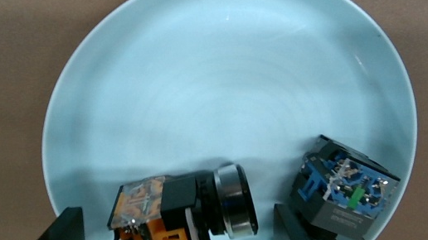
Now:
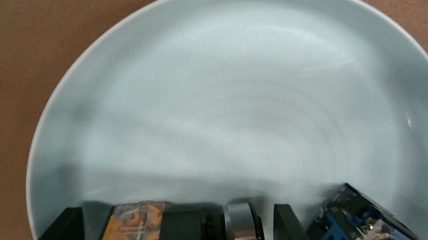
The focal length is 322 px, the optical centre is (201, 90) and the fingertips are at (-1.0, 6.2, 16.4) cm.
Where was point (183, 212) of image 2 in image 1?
[179, 180]
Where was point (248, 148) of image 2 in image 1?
[228, 118]
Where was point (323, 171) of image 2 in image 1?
[298, 128]
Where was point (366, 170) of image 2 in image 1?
[336, 121]
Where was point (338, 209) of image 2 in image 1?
[315, 158]
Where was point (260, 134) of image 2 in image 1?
[237, 104]
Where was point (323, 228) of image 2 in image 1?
[306, 176]
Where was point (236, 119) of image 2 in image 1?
[213, 94]
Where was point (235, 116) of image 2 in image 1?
[212, 91]
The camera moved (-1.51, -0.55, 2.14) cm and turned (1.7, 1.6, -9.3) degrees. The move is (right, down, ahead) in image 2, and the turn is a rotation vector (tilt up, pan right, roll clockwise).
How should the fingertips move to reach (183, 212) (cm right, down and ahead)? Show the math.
In image 1: (179, 180)
Lens distortion: small
Without the rotation = (179, 180) rotated by (-1.7, -1.6, 9.3) degrees = (155, 185)
Shift in x = 155 − 183 = -28 px
Pixels from centre = 155 − 201 = -46 px
Depth = (focal length × move right − pixels from centre × move ahead) / shift = (322 × (-1.51) − (-46) × 2.14) / (-28) = (-486.22 − (-98.44)) / (-28) = -387.78 / (-28) = 13.8 cm
Right of the camera = (x − centre x) × depth / focal length = (183 − 201) × 13.8 / 322 = -0.8 cm
Down from the camera = (y − centre y) × depth / focal length = (212 − 90) × 13.8 / 322 = 5.2 cm
From the fingertips = (right, down, depth) − fingertips = (-0.8, 5.2, 13.8) − (-1.0, 6.2, 16.4) = (0.2, -1.0, -2.6) cm
Between the fingers? maybe
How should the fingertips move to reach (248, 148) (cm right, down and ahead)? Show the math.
In image 1: (228, 118)
Lens distortion: small
Without the rotation = (228, 118) rotated by (-1.7, -1.6, 9.3) degrees = (213, 131)
Shift in x = 213 − 248 = -35 px
Pixels from centre = 213 − 201 = 12 px
Depth = (focal length × move right − pixels from centre × move ahead) / shift = (322 × (-1.51) − 12 × 2.14) / (-35) = (-486.22 − 25.68) / (-35) = -511.9 / (-35) = 14.6 cm
Right of the camera = (x − centre x) × depth / focal length = (248 − 201) × 14.6 / 322 = 2.1 cm
Down from the camera = (y − centre y) × depth / focal length = (148 − 90) × 14.6 / 322 = 2.6 cm
From the fingertips = (right, down, depth) − fingertips = (2.1, 2.6, 14.6) − (-1.0, 6.2, 16.4) = (3.1, -3.6, -1.8) cm
Between the fingers? no
